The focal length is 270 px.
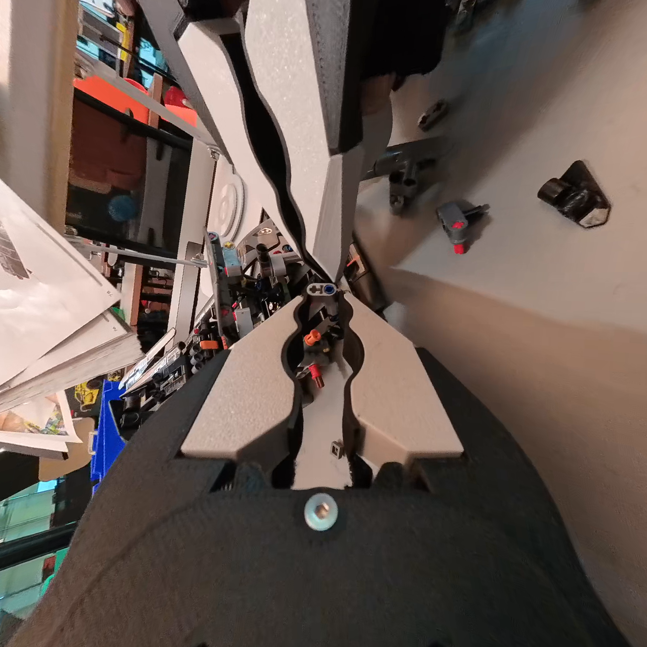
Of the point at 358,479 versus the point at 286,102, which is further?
the point at 358,479

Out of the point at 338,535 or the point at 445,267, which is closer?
the point at 338,535

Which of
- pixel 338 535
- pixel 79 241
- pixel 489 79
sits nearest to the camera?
pixel 338 535

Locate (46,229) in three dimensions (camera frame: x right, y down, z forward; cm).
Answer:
(-15.9, -5.4, 15.5)

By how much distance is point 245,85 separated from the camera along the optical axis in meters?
0.090

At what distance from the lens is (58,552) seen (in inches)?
76.39

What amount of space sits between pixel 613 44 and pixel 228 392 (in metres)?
0.170

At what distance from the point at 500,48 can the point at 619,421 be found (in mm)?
156

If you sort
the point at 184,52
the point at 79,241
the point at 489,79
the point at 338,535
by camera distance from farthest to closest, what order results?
the point at 79,241 > the point at 489,79 > the point at 184,52 > the point at 338,535

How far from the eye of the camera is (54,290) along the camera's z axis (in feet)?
0.583

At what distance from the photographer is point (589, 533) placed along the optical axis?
0.293 feet

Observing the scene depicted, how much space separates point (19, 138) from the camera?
186 millimetres

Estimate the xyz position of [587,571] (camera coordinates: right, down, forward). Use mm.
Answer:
(87, 81, 89)

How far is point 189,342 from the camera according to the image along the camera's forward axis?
10.26 inches

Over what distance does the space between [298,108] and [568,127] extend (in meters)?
0.100

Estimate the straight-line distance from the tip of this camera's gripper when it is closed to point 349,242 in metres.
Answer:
0.039

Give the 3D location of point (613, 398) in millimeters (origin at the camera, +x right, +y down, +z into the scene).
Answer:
(93, 24, 87)

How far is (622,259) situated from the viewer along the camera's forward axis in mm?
87

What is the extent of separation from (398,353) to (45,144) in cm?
28.7

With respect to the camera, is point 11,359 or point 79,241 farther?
point 79,241

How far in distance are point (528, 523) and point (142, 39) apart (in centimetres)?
487.6

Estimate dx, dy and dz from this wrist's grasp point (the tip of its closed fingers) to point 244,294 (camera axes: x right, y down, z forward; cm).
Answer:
(-4.9, -0.3, 1.6)

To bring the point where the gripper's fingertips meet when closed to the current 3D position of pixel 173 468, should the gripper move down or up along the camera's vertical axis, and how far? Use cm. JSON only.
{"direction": "down", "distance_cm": 4.7}

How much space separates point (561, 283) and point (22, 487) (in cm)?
230.9

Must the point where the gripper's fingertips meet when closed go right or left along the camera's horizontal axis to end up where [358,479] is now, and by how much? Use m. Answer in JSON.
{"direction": "right", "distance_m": 0.020}

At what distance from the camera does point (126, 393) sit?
0.242 meters

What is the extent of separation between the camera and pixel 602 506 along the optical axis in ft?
0.286
